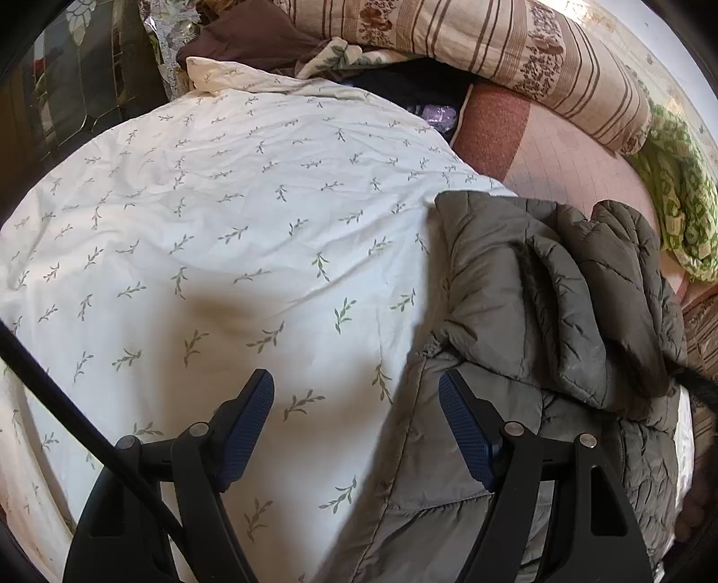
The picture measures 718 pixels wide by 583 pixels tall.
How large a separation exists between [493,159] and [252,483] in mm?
533

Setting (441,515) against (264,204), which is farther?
(264,204)

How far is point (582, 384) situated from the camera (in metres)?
0.132

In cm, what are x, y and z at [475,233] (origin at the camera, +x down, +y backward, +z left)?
(-5.4, -20.9, -9.7)

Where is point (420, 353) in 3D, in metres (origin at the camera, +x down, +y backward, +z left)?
(0.036, -0.178, -0.041)

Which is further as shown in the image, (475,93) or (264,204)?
(475,93)

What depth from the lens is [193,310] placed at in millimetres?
163

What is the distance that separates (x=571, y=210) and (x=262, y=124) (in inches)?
15.54

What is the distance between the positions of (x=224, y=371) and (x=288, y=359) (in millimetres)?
41

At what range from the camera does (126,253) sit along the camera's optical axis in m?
0.170

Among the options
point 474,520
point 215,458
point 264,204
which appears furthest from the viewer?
point 264,204

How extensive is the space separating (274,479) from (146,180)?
317 mm

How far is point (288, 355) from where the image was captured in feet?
0.537

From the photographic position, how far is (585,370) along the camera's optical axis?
0.130m

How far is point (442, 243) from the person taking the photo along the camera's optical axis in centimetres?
26.1

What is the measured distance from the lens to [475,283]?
18.1cm

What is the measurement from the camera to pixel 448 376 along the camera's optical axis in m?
0.102
